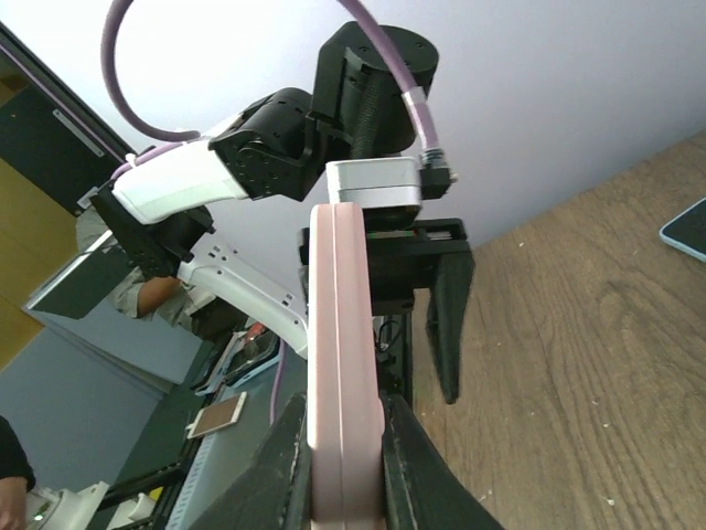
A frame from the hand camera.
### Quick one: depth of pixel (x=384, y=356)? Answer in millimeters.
670mm

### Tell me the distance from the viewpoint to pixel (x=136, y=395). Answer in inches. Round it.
129in

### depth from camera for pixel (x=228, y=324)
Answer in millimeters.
1551mm

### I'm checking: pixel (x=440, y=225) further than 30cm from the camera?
No

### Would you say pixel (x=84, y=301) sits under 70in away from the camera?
Yes

